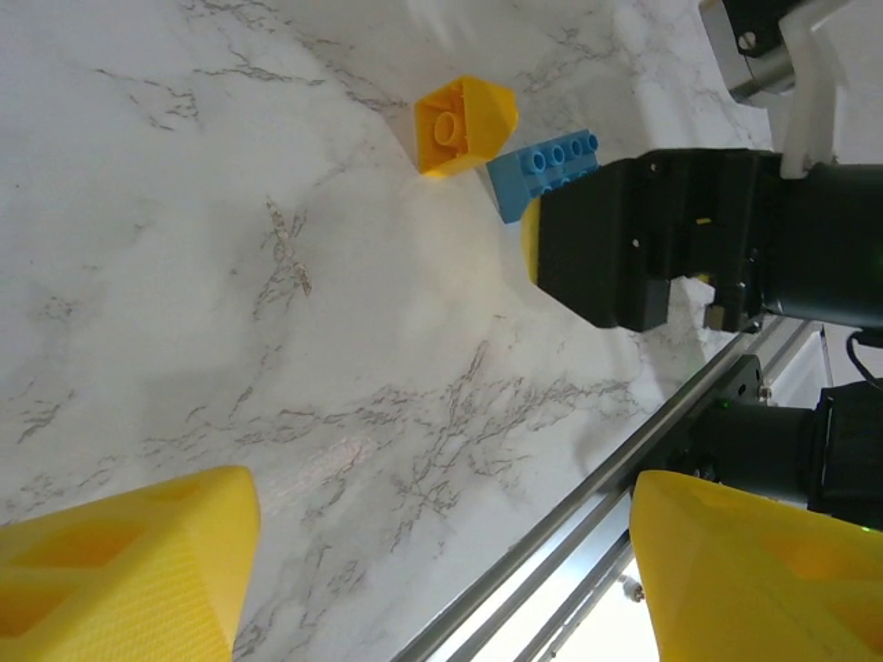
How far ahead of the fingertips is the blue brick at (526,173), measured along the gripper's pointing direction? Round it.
0.18 m
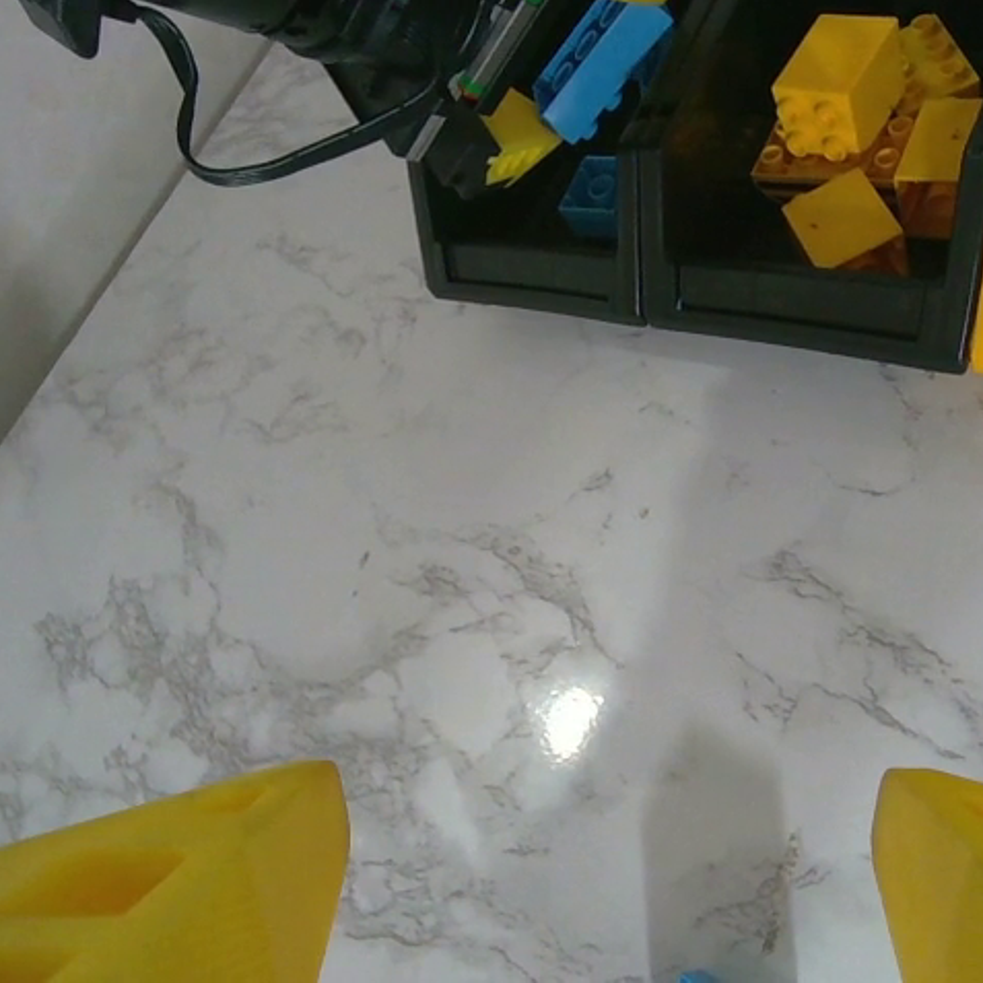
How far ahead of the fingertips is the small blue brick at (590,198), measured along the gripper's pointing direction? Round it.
0.33 m
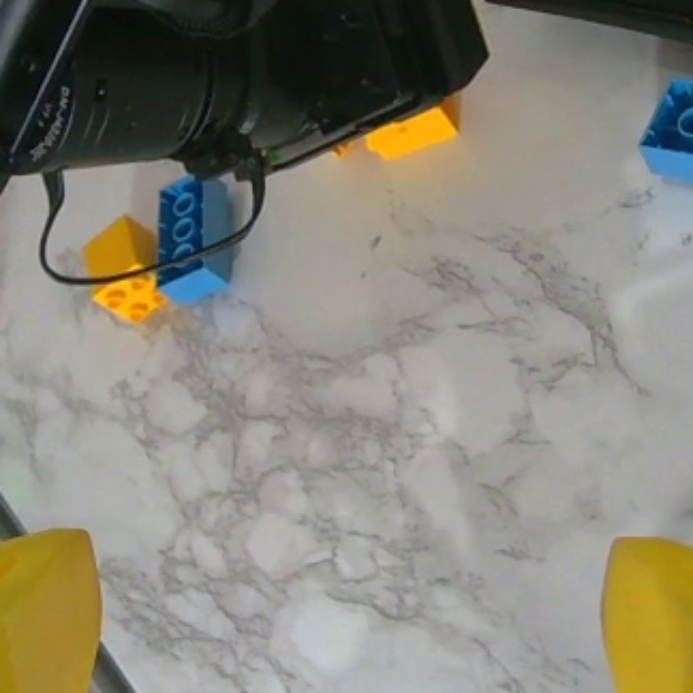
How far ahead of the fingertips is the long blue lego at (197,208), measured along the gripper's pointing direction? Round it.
0.33 m
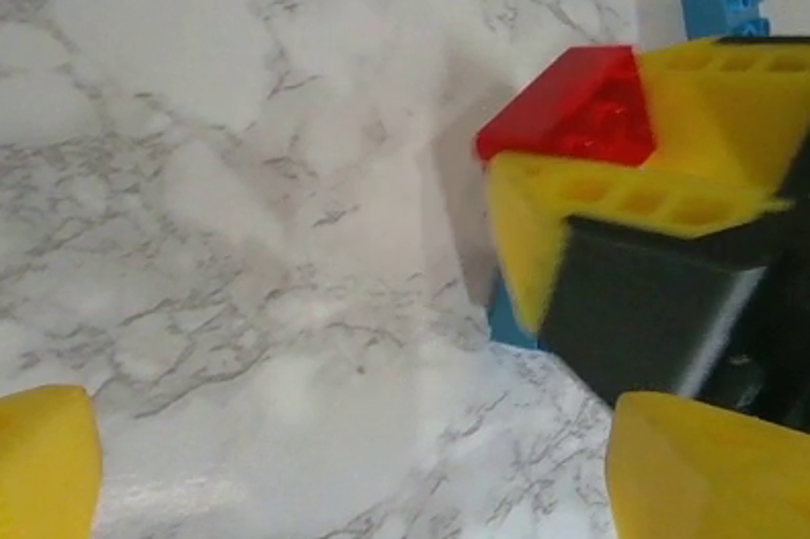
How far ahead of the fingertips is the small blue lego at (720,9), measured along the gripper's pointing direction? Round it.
0.27 m
